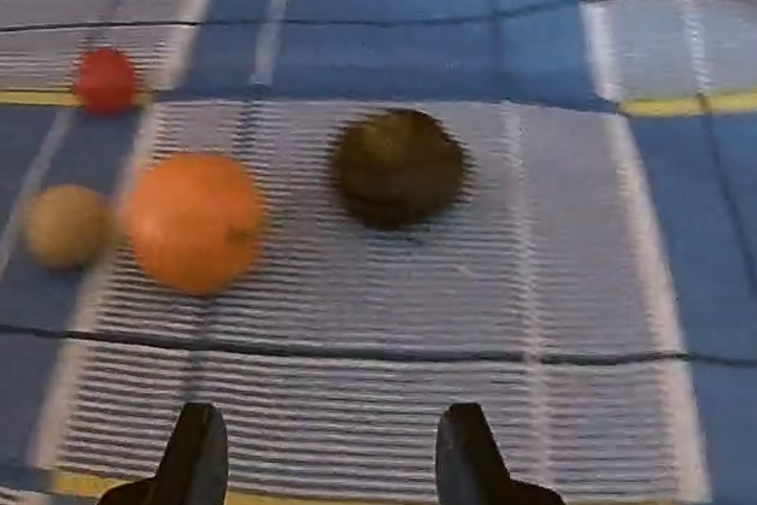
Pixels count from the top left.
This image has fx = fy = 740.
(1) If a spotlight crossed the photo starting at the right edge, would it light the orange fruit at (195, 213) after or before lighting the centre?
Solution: After
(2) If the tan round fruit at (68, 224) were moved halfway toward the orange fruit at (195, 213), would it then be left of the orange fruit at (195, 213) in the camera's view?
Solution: Yes
